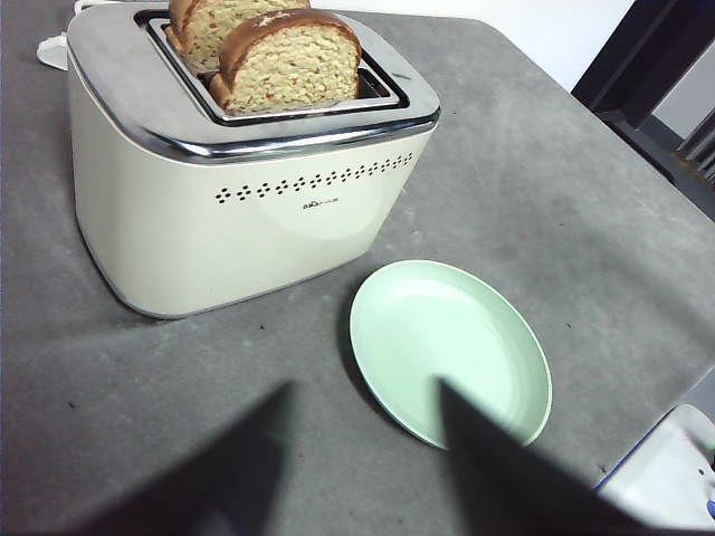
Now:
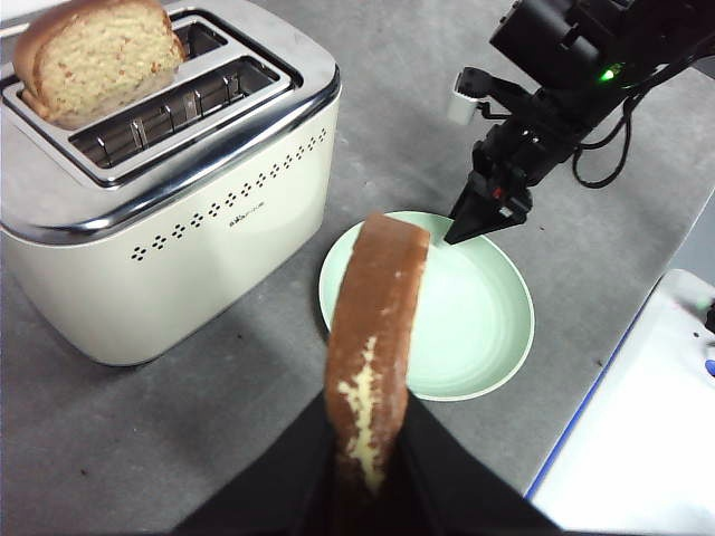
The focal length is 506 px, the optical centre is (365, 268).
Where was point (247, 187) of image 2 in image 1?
[333, 175]
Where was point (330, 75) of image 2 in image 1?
[432, 108]
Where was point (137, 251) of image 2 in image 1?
[223, 193]
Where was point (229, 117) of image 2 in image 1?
[339, 109]
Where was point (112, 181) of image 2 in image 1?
[225, 120]
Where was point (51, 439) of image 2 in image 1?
[51, 362]
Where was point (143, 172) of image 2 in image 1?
[255, 123]
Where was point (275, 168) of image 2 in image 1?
[361, 169]
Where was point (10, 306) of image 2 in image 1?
[54, 228]
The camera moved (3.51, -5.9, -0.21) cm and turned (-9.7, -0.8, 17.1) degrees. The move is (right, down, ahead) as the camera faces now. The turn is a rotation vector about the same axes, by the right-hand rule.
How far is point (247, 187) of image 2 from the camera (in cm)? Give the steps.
In image 1: (333, 175)
Lens distortion: small
Without the rotation = (333, 175) rotated by (9.7, 0.8, -17.1) degrees = (299, 98)
Disparity in y = 98 - 187 = -89 px
Pixels from centre = 98 - 268 = -170 px
Depth = (focal length × move down - pixels from centre × move ahead) / disparity = (506 × (-5.9) - (-170) × (-0.21)) / (-89) = (-2985.4 - 35.7) / (-89) = -3021.1 / (-89) = 33.9 cm
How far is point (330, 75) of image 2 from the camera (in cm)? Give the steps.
In image 1: (432, 108)
Lens distortion: small
Without the rotation = (432, 108) rotated by (9.7, 0.8, -17.1) degrees = (377, -7)
Disparity in y = -7 - 75 = -82 px
Pixels from centre = -7 - 268 = -275 px
Depth = (focal length × move down - pixels from centre × move ahead) / disparity = (506 × (-5.9) - (-275) × (-0.21)) / (-82) = (-2985.4 - 57.75) / (-82) = -3043.15 / (-82) = 37.1 cm
